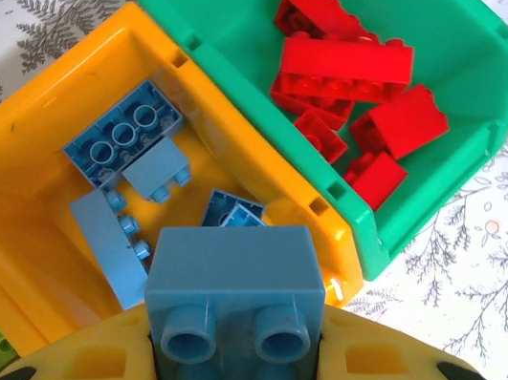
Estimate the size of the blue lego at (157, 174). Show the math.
Physical size: about 3.2 cm
Opposite edges: (138, 191), (183, 153)
Size in the image = sqrt((183 - 138)^2 + (191 - 153)^2) = 59 px
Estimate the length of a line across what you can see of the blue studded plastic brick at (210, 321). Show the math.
Physical size: about 3.2 cm
Opposite edges: (150, 321), (320, 321)
Size in the image = 320 - 150 = 170 px
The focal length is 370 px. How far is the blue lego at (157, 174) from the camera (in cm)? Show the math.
Distance from the camera = focal length * physical size / size in the image = 370 * 3.2 / 59 = 20.1 cm
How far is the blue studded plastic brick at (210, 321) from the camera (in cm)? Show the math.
Distance from the camera = focal length * physical size / size in the image = 370 * 3.2 / 170 = 7.0 cm
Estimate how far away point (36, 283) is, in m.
0.152
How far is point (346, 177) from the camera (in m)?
0.211
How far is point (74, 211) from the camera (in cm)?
19.4
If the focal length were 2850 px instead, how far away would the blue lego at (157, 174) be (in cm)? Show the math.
Distance from the camera = focal length * physical size / size in the image = 2850 * 3.2 / 59 = 154.6 cm
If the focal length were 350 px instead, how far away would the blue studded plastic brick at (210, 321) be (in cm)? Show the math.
Distance from the camera = focal length * physical size / size in the image = 350 * 3.2 / 170 = 6.6 cm
